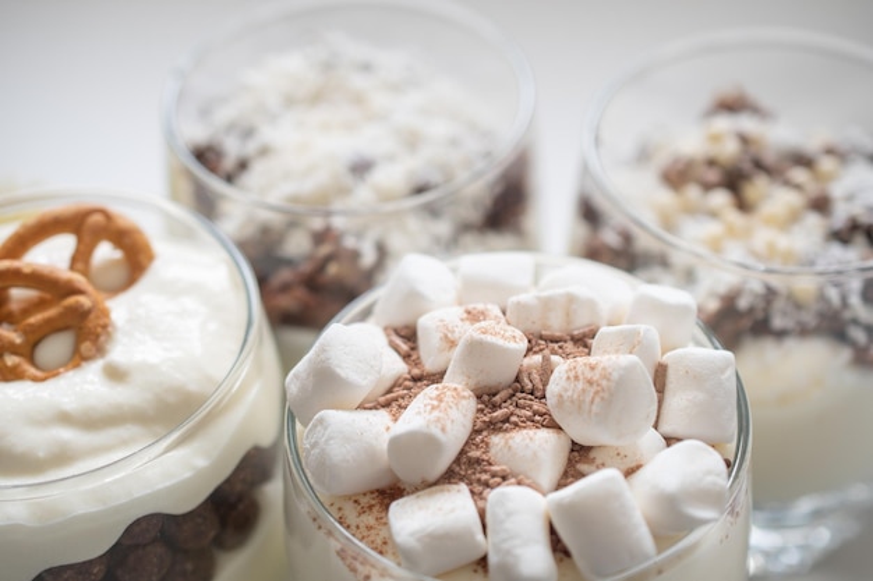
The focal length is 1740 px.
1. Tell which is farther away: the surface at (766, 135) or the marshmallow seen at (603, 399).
The surface at (766, 135).
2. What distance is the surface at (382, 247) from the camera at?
15.3 inches.
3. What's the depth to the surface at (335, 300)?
15.3 inches.
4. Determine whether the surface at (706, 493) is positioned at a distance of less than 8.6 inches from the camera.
No.
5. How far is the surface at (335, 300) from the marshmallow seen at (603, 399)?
4.4 inches.
